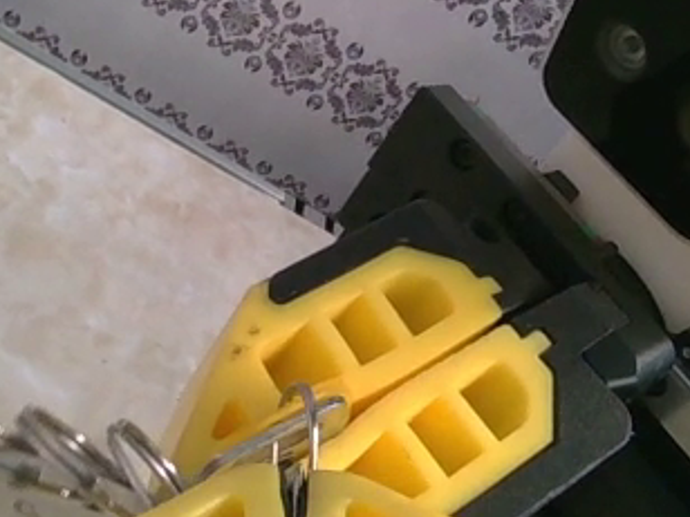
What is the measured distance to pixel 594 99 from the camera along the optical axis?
0.482ft

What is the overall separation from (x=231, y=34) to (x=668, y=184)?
578 mm

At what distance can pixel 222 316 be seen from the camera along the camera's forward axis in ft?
1.81

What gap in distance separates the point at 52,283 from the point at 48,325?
0.03 meters

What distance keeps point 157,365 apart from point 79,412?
6.2 cm

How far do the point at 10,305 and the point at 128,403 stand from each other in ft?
0.27

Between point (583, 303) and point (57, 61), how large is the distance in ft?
2.02

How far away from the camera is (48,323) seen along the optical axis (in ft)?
1.52

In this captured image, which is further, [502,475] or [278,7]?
[278,7]

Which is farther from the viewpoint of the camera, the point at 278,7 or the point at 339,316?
the point at 278,7

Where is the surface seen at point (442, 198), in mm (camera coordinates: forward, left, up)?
(181, -20, 12)

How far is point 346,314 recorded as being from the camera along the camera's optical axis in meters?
0.15

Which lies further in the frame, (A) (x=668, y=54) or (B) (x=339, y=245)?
(B) (x=339, y=245)

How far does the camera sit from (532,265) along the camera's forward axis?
0.16m

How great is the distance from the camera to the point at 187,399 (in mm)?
140

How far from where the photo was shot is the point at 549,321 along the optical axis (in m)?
0.15

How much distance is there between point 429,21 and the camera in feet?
2.19

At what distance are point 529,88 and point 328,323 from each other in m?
0.59

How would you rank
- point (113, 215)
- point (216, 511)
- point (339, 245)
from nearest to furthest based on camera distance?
point (216, 511) → point (339, 245) → point (113, 215)

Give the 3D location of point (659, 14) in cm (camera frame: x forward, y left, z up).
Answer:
(12.8, -4.5, 3.5)

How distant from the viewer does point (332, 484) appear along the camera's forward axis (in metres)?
0.09

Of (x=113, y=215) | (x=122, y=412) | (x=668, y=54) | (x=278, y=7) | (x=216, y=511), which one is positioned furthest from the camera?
(x=278, y=7)

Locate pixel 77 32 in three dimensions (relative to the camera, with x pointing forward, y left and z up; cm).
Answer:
(68.1, 21.4, 18.0)
